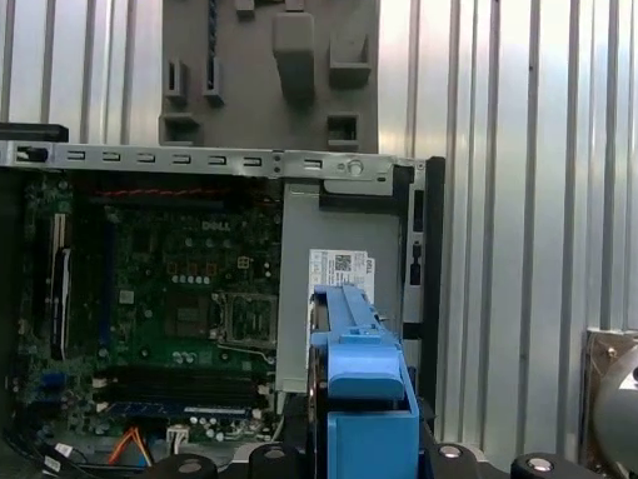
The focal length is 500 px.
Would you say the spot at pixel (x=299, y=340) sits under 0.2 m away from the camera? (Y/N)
N.
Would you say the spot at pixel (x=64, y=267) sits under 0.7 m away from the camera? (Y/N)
Y.
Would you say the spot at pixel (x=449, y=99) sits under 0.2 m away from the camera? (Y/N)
N.
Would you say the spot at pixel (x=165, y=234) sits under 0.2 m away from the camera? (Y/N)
N.
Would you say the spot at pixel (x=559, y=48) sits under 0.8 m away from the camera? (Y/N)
Y.
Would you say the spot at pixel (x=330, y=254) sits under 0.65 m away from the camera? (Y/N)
Y.
